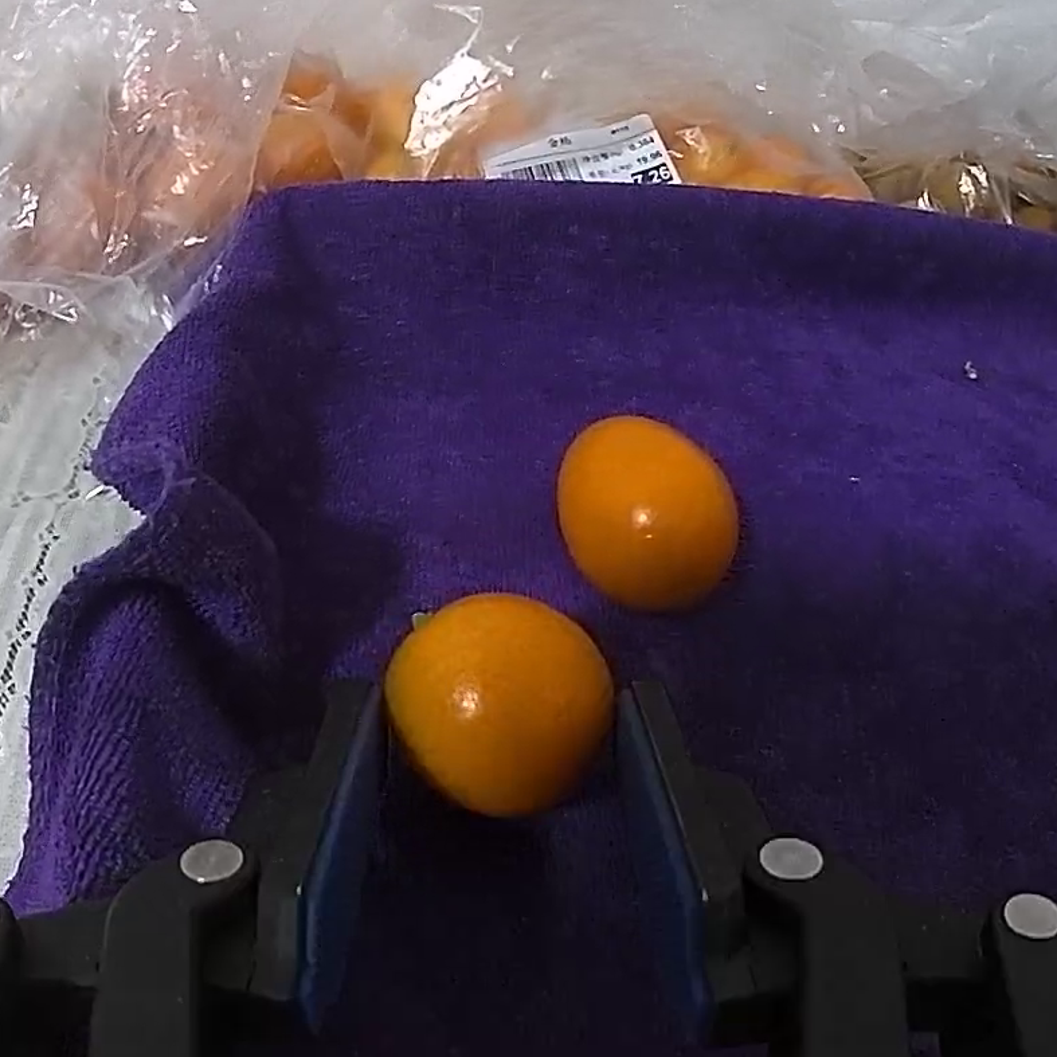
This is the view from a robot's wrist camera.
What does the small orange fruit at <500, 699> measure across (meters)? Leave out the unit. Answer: 0.031
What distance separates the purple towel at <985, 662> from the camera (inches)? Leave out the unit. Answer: 5.7
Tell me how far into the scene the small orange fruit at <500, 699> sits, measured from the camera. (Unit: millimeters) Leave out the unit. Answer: 107
